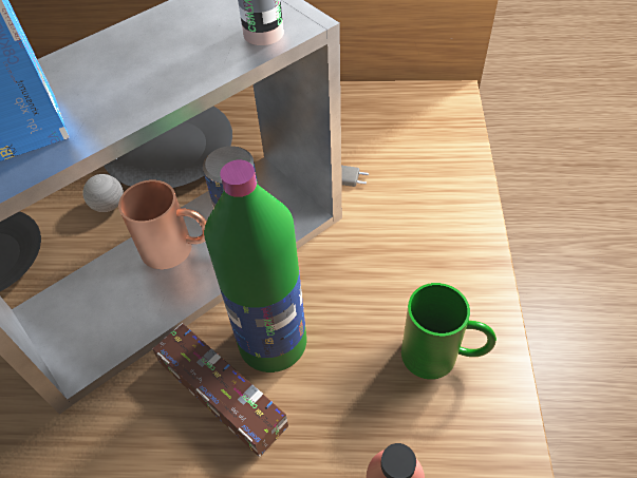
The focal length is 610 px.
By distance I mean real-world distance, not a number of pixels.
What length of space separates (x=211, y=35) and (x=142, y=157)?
1.311 ft

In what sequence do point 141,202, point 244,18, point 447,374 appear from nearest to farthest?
1. point 244,18
2. point 447,374
3. point 141,202

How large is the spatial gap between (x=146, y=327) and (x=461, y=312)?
0.393 metres

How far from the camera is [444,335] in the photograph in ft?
2.132

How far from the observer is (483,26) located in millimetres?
1006

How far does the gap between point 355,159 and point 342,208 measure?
0.339 ft

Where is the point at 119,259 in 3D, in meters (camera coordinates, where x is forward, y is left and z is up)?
(0.844, 0.276, -0.028)

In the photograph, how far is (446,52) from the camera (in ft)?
3.438

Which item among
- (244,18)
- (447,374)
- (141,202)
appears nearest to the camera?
(244,18)

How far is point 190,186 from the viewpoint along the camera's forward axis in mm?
947

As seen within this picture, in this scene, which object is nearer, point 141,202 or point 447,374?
point 447,374

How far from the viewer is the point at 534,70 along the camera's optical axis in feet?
6.653

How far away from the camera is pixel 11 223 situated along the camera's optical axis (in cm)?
89.9

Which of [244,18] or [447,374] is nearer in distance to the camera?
[244,18]

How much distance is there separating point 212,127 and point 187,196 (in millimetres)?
147

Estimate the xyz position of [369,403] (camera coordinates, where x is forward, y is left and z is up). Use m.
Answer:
(0.722, -0.060, -0.196)

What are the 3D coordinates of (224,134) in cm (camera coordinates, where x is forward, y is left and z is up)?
(99.4, 15.4, 17.1)

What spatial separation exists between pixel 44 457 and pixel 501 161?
1.454 m

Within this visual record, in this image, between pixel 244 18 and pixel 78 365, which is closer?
pixel 244 18

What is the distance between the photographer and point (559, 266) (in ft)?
5.076

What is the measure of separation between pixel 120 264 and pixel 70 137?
32.3 cm

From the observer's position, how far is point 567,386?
1.352 meters

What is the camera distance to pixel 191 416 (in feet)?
2.365
